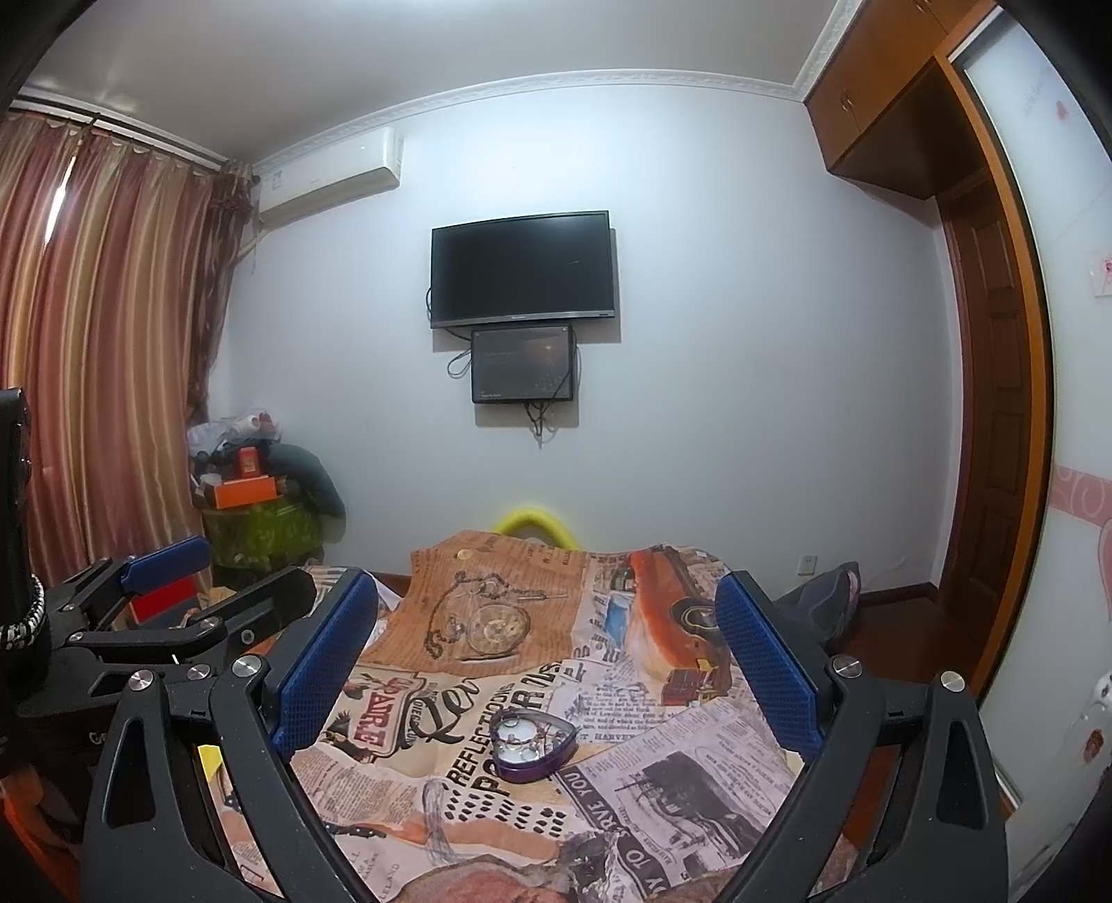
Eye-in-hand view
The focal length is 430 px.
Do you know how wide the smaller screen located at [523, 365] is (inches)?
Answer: 15.3 inches.
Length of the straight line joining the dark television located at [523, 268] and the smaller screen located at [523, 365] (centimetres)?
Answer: 38.4 centimetres.
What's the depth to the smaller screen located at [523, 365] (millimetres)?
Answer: 1586 millimetres.
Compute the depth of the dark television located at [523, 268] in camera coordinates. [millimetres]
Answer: 1533 millimetres.
